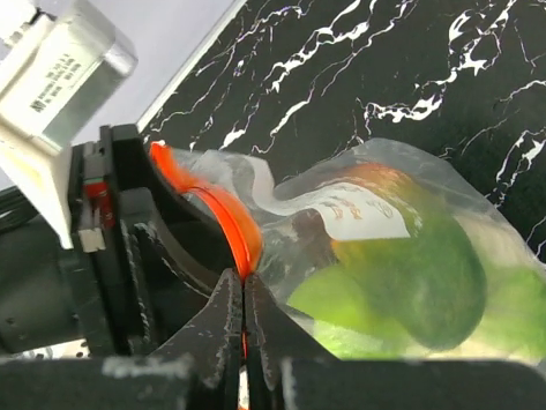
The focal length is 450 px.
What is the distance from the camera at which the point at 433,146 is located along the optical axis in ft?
1.27

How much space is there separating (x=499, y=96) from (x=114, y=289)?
0.34m

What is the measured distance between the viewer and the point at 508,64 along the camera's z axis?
37.4 centimetres

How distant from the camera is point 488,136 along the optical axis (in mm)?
369

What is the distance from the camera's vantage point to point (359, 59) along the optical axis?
436mm

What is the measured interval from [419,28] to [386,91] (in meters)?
0.06

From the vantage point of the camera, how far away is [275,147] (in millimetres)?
458

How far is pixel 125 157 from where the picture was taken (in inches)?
7.27

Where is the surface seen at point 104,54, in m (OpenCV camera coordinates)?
(-0.048, -0.042, 0.126)

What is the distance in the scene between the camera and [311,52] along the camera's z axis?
46.2 cm

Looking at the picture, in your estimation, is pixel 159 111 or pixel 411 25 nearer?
pixel 411 25

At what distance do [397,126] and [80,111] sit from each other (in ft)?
1.06

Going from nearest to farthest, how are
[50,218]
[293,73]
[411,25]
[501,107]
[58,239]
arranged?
[50,218] < [58,239] < [501,107] < [411,25] < [293,73]

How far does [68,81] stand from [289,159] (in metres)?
0.33

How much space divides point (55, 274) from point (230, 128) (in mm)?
338

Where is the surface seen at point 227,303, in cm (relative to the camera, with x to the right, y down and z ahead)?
(-1.1, 2.4, 11.0)

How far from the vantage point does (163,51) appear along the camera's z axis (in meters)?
0.56

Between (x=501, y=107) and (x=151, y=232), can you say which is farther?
(x=501, y=107)

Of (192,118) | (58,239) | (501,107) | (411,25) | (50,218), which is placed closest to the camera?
(50,218)

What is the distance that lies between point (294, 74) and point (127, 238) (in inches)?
13.79

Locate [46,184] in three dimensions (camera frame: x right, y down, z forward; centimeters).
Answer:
(-7.0, -0.6, 13.6)

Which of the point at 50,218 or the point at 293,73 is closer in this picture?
the point at 50,218

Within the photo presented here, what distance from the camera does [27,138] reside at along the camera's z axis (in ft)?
0.42
